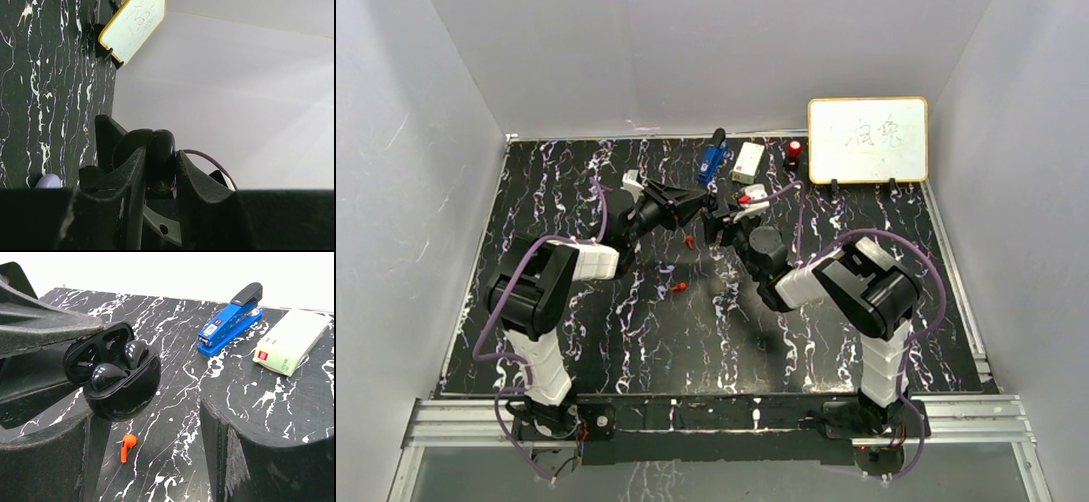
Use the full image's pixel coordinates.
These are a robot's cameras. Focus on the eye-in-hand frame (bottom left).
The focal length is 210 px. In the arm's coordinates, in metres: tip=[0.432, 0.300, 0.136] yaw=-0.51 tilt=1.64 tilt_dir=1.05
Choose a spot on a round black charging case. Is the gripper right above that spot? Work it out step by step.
Round black charging case: pixel (122, 385)
Going straight down, the gripper lands at: (156, 402)
Gap right in the image ≈ -0.006 m
Gap up in the image ≈ -0.024 m, ignoring height (the point only appears above the landing spot because of the viewpoint)
Image right, in the arm's axes = (cos(yaw), sin(yaw)) = (cos(-0.51), sin(-0.51)) = (0.873, -0.488)
Image up, in the arm's axes = (-sin(yaw), cos(yaw)) = (0.488, 0.873)
Move = gap right × image right + gap up × image up = -0.006 × (0.873, -0.488) + (-0.024) × (0.488, 0.873) = (-0.017, -0.018) m
New position = tip + move = (0.432, 0.300) + (-0.017, -0.018) = (0.415, 0.282) m
Distance to move = √((-0.017)² + (-0.018)²) = 0.025 m
Lined up (within 0.02 m)? 0.025 ≥ 0.02, so no
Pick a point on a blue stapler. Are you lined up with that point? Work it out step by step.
Blue stapler: pixel (229, 319)
Going straight down, the gripper lands at: (156, 402)
Gap right in the image ≈ 0.100 m
Gap up in the image ≈ 0.196 m
Image right, in the arm's axes = (cos(yaw), sin(yaw)) = (cos(-0.51), sin(-0.51)) = (0.873, -0.488)
Image up, in the arm's axes = (-sin(yaw), cos(yaw)) = (0.488, 0.873)
Move = gap right × image right + gap up × image up = 0.100 × (0.873, -0.488) + 0.196 × (0.488, 0.873) = (0.183, 0.122) m
New position = tip + move = (0.432, 0.300) + (0.183, 0.122) = (0.615, 0.422) m
Distance to move = √(0.183² + 0.122²) = 0.220 m
Lined up (within 0.02 m)? 0.220 ≥ 0.02, so no
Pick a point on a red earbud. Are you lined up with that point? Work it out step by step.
Red earbud: pixel (126, 445)
Going straight down, the gripper lands at: (156, 402)
Gap right in the image ≈ -0.057 m
Gap up in the image ≈ 0.021 m, ignoring height (the point only appears below the landing spot because of the viewpoint)
Image right, in the arm's axes = (cos(yaw), sin(yaw)) = (cos(-0.51), sin(-0.51)) = (0.873, -0.488)
Image up, in the arm's axes = (-sin(yaw), cos(yaw)) = (0.488, 0.873)
Move = gap right × image right + gap up × image up = -0.057 × (0.873, -0.488) + 0.021 × (0.488, 0.873) = (-0.040, 0.046) m
New position = tip + move = (0.432, 0.300) + (-0.040, 0.046) = (0.392, 0.346) m
Distance to move = √((-0.040)² + 0.046²) = 0.061 m
Lined up (within 0.02 m)? 0.061 ≥ 0.02, so no
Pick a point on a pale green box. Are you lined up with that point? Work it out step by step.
Pale green box: pixel (292, 341)
Going straight down, the gripper lands at: (156, 402)
Gap right in the image ≈ 0.169 m
Gap up in the image ≈ 0.131 m
Image right, in the arm's axes = (cos(yaw), sin(yaw)) = (cos(-0.51), sin(-0.51)) = (0.873, -0.488)
Image up, in the arm's axes = (-sin(yaw), cos(yaw)) = (0.488, 0.873)
Move = gap right × image right + gap up × image up = 0.169 × (0.873, -0.488) + 0.131 × (0.488, 0.873) = (0.211, 0.032) m
New position = tip + move = (0.432, 0.300) + (0.211, 0.032) = (0.643, 0.332) m
Distance to move = √(0.211² + 0.032²) = 0.213 m
Lined up (within 0.02 m)? 0.213 ≥ 0.02, so no
